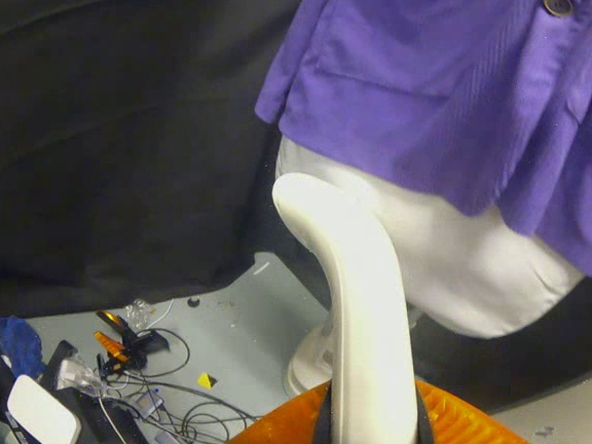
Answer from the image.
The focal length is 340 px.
Quick one: depth of the purple shirt at [496, 54]?
Options: 27cm | 40cm | 11cm | 17cm
17cm
how far away is the mannequin torso at [466, 270] from the camera in this shot
Options: 13cm | 25cm
25cm
Which lies at the greater depth: the garment steamer at [363, 354] or the surface at [256, 47]?
Options: the surface at [256, 47] | the garment steamer at [363, 354]
the surface at [256, 47]
Camera-to-grey floor at [239, 322] range?
Options: 198cm | 312cm | 125cm | 79cm
125cm
Which is nearer in depth, the surface at [113, 281] or the surface at [555, 63]?
Options: the surface at [555, 63] | the surface at [113, 281]
the surface at [555, 63]
